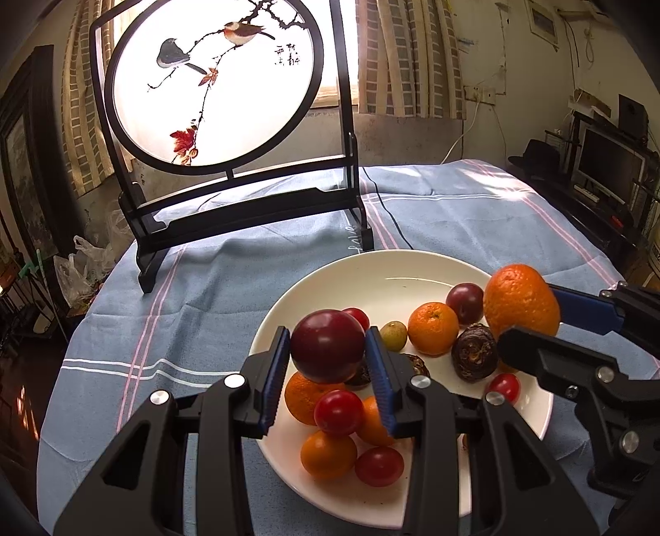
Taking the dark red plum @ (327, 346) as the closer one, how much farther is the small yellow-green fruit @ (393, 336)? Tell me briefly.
Close to 9.0cm.

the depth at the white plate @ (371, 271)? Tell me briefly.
26.4cm or so.

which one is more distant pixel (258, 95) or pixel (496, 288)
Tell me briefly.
Pixel (258, 95) is the farther one.

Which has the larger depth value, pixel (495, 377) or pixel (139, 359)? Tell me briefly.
pixel (139, 359)

